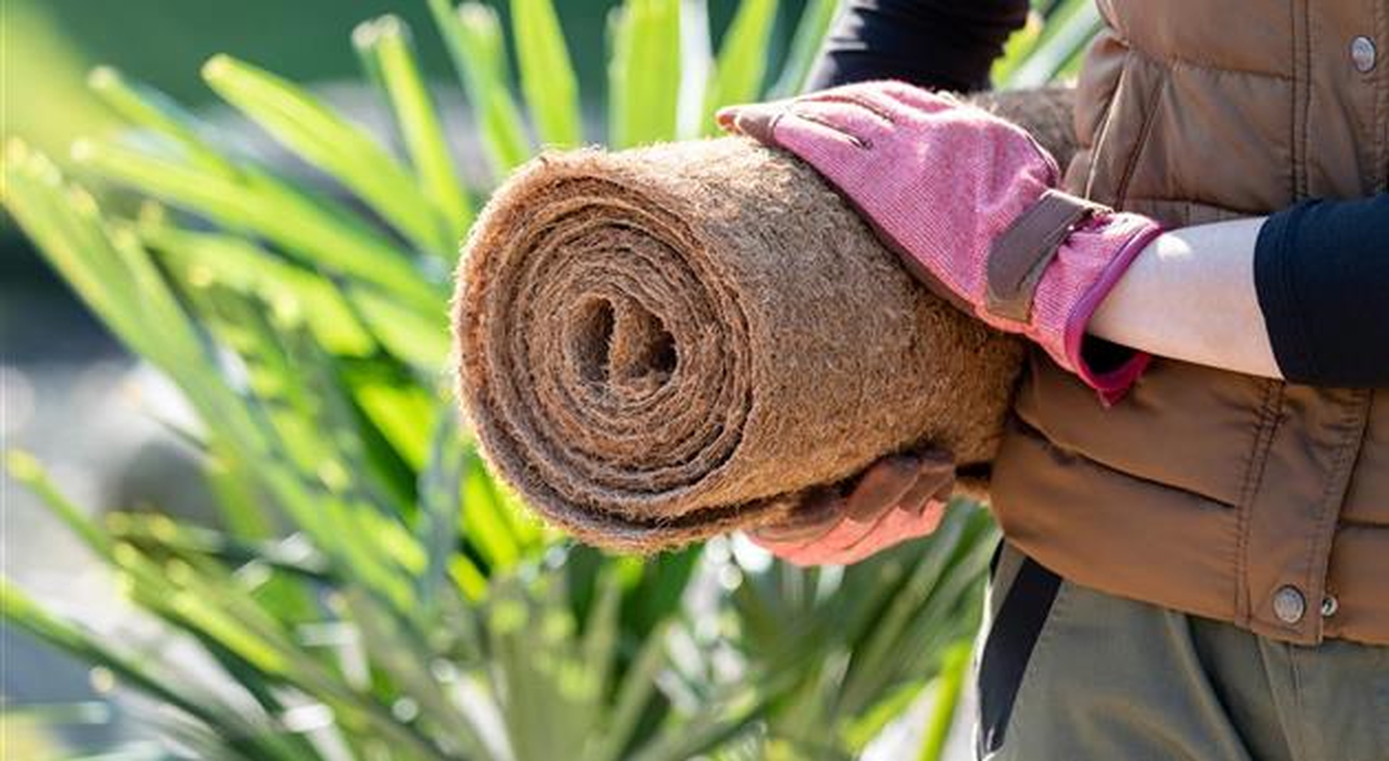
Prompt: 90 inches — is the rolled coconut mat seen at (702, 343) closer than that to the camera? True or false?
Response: True

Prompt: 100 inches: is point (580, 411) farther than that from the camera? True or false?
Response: False

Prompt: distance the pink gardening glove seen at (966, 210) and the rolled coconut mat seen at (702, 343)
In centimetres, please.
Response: 13.4 centimetres

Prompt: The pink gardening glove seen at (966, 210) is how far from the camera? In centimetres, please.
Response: 168.2 centimetres

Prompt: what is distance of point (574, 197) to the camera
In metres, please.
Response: 1.703 metres

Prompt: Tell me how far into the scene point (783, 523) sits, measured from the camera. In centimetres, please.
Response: 176.2 centimetres

